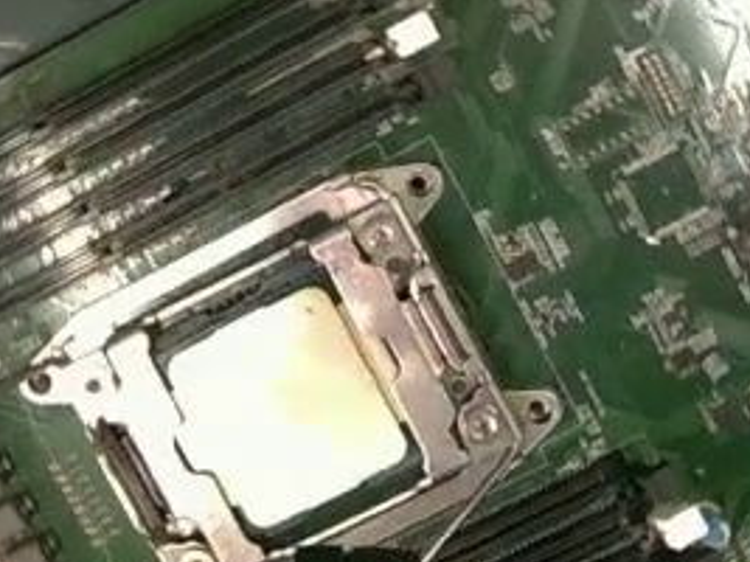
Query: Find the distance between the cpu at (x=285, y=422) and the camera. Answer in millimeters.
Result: About 240 mm.
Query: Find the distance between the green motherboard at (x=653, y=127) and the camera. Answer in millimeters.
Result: About 239 mm.
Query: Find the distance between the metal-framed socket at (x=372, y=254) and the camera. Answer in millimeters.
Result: About 238 mm.
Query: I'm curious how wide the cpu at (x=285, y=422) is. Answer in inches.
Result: I'd say 1.7 in.
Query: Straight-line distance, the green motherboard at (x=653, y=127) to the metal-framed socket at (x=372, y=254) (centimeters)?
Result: Straight line: 6.6 cm.
